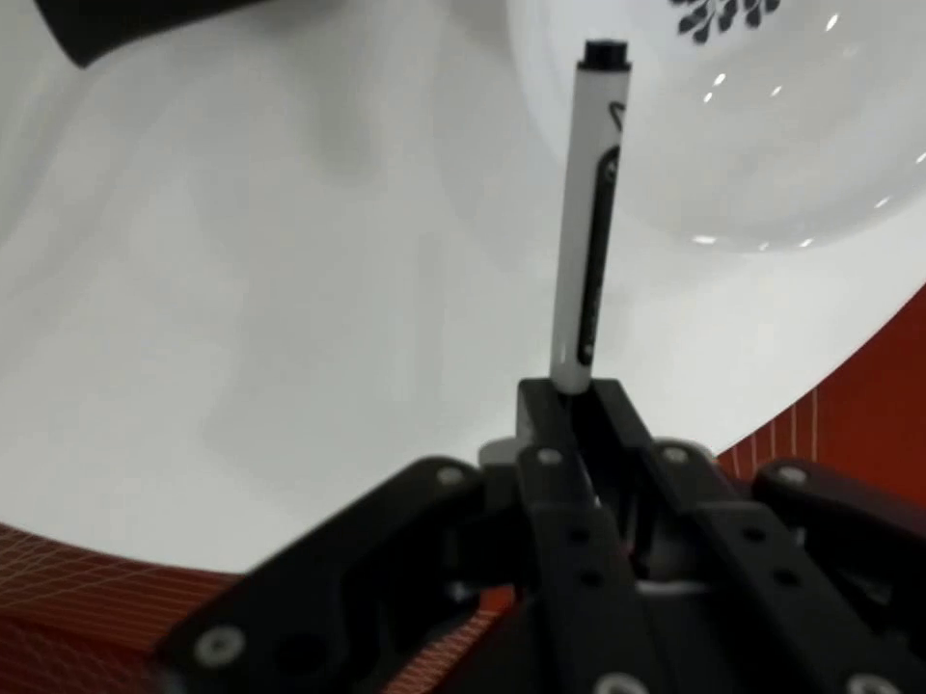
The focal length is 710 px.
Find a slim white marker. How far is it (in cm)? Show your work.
Location: (579, 242)
Endpoints: (571, 395), (606, 40)
Span in the image = √((606 - 571)² + (395 - 40)²) = 357 px
Physical span ≈ 7.5 cm
Distance = focal length × physical span / span in the image = 710 × 7.5 / 357 = 14.9 cm
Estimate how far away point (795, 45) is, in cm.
23.9
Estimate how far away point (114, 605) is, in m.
0.709
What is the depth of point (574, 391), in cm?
16.2
